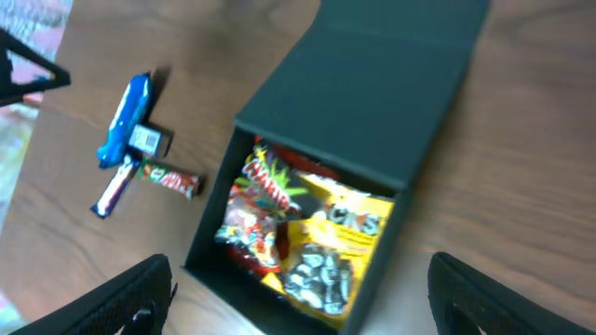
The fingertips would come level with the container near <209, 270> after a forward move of 8.2 inches.
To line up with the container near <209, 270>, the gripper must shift left.
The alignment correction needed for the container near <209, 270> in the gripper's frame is 4.1 inches to the left and 7.7 inches down.
